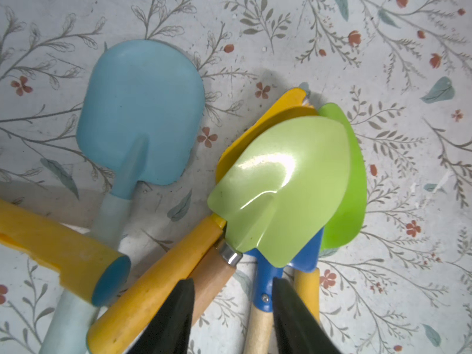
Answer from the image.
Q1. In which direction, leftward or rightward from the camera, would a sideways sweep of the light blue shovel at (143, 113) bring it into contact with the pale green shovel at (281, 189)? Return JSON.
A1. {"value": "rightward"}

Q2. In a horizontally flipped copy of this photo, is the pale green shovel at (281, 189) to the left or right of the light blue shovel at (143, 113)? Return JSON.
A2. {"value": "left"}

